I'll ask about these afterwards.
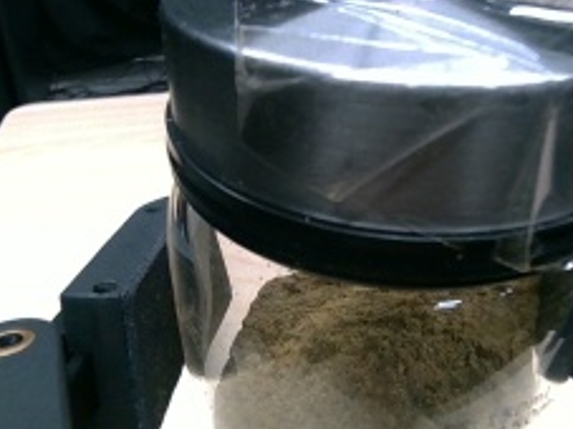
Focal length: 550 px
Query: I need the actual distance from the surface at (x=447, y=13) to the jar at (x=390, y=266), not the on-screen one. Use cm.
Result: 3.0 centimetres
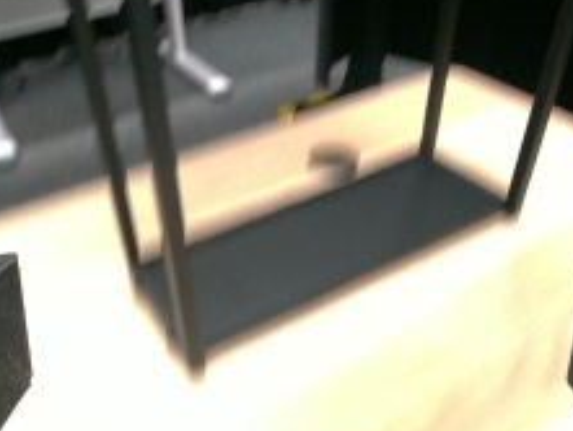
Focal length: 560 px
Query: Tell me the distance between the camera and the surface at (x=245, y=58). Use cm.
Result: 233.2 centimetres
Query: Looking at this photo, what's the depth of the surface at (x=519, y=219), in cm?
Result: 46.7 centimetres
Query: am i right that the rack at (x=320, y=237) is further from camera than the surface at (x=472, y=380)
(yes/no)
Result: Yes
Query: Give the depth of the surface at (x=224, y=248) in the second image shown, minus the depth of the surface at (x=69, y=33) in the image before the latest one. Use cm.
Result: -176.6 centimetres
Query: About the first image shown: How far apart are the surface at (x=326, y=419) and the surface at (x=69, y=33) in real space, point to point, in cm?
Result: 241.8 centimetres
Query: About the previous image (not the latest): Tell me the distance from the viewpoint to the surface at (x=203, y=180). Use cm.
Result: 6.3 centimetres
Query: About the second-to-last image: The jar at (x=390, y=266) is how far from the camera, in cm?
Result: 5.7 centimetres
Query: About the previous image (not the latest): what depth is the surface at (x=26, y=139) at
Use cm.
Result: 39.1 centimetres
